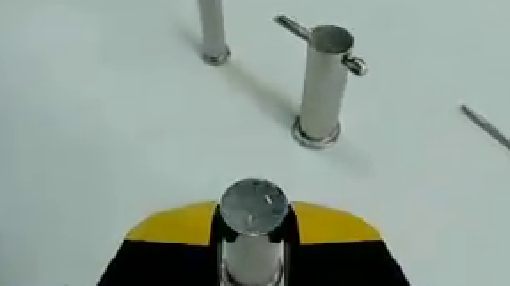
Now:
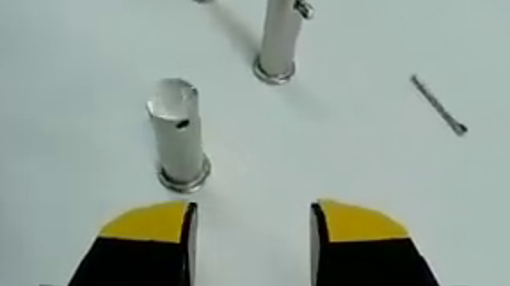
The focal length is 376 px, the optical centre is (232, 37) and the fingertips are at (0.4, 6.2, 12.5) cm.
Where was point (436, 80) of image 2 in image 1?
[485, 106]
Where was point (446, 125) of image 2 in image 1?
[506, 150]
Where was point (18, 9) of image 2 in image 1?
[9, 95]
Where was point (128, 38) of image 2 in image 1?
[141, 116]
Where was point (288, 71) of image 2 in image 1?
[334, 132]
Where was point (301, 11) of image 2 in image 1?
[350, 67]
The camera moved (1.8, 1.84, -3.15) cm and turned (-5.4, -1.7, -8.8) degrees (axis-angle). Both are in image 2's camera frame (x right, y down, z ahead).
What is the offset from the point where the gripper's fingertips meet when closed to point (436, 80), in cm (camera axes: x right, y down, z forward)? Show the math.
Match in image 1: (485, 106)
Lens distortion: too large to triangulate
Depth ≈ 22.7 cm
Right of the camera ≈ 13.8 cm
Down from the camera ≈ 2.9 cm
Offset = (right, down, depth) − fingertips = (13.8, 2.9, 22.7) − (0.4, 6.2, 12.5) = (13.4, -3.3, 10.2) cm
Is that point where the fingertips would close? no
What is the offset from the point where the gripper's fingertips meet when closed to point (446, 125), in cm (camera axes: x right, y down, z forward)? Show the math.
Match in image 1: (506, 150)
Lens distortion: too large to triangulate
Depth ≈ 20.2 cm
Right of the camera ≈ 13.3 cm
Down from the camera ≈ 5.5 cm
Offset = (right, down, depth) − fingertips = (13.3, 5.5, 20.2) − (0.4, 6.2, 12.5) = (12.9, -0.7, 7.7) cm
Is that point where the fingertips would close? no
